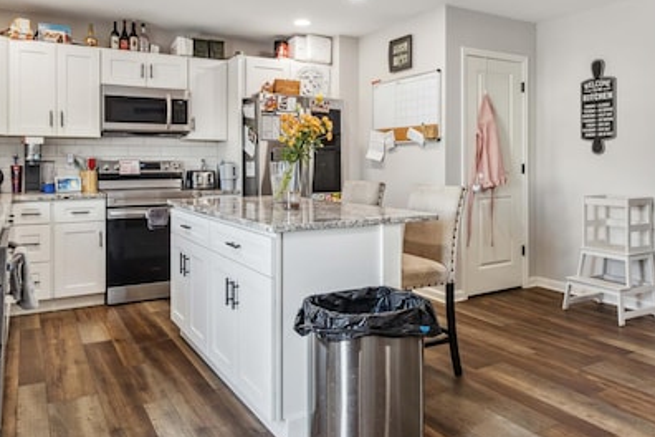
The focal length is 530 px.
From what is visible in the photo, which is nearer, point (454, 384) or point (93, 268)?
point (454, 384)

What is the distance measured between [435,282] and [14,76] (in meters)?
3.50

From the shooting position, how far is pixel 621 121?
167 inches

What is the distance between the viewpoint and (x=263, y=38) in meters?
5.20

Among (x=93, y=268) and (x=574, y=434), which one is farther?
(x=93, y=268)

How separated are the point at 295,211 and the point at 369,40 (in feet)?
9.83

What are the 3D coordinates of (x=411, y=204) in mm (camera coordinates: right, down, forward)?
(497, -90, 3198)

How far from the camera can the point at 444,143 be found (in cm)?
428

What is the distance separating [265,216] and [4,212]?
153 cm

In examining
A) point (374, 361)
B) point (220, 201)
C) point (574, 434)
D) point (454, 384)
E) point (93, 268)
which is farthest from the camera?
point (93, 268)

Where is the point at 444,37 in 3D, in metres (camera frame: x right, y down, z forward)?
(0.93, -1.46, 4.22)

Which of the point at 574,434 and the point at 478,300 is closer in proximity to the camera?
the point at 574,434

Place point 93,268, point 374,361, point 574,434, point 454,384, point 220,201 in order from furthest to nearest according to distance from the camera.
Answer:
point 93,268 > point 220,201 > point 454,384 > point 574,434 > point 374,361

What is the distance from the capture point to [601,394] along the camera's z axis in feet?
8.78

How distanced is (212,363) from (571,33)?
156 inches

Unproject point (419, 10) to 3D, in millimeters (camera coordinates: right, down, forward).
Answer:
(757, -1730, 4325)

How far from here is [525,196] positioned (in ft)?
15.9

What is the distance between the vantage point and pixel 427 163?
4.47 metres

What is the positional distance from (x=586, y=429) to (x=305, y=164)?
71.0 inches

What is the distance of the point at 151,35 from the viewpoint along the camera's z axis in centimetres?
476

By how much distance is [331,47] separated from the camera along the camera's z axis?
16.8ft

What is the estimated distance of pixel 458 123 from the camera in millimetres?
4345

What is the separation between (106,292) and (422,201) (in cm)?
265
